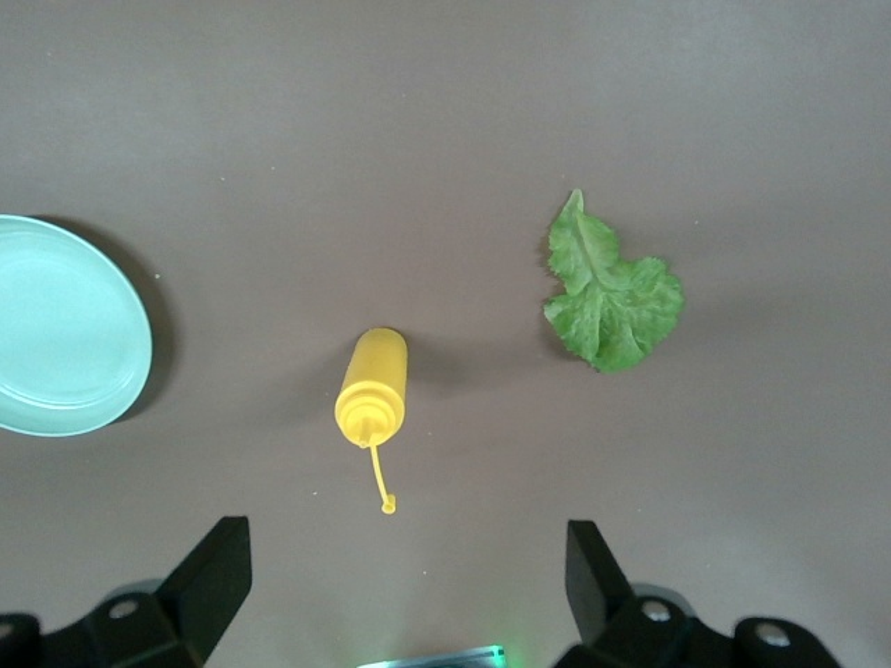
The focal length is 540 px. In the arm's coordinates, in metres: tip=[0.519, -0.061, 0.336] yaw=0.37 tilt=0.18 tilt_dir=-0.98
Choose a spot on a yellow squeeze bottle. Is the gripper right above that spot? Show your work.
Yellow squeeze bottle: pixel (369, 409)
Spot straight below the gripper: (417, 294)
Error right in the image ≈ -0.033 m
Error up in the image ≈ -0.045 m
Image right, in the arm's axes = (cos(yaw), sin(yaw)) = (cos(0.37), sin(0.37)) = (0.932, 0.362)
Image up, in the arm's axes = (-sin(yaw), cos(yaw)) = (-0.362, 0.932)
Move = error right × image right + error up × image up = -0.033 × (0.932, 0.362) + (-0.045) × (-0.362, 0.932) = (-0.014, -0.054) m
New position = tip + move = (0.519, -0.061) + (-0.014, -0.054) = (0.505, -0.115) m
Length of the move = √((-0.014)² + (-0.054)²) = 0.056 m
Lined up (within 0.02 m)? 0.056 ≥ 0.02, so no
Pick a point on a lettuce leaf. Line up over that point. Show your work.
Lettuce leaf: pixel (620, 306)
Spot straight below the gripper: (417, 294)
Error right in the image ≈ 0.185 m
Error up in the image ≈ -0.013 m
Image right, in the arm's axes = (cos(yaw), sin(yaw)) = (cos(0.37), sin(0.37)) = (0.932, 0.362)
Image up, in the arm's axes = (-sin(yaw), cos(yaw)) = (-0.362, 0.932)
Move = error right × image right + error up × image up = 0.185 × (0.932, 0.362) + (-0.013) × (-0.362, 0.932) = (0.177, 0.055) m
New position = tip + move = (0.519, -0.061) + (0.177, 0.055) = (0.696, -0.006) m
Length of the move = √(0.177² + 0.055²) = 0.185 m
Lined up to begin with (within 0.02 m)? 0.185 ≥ 0.02, so no
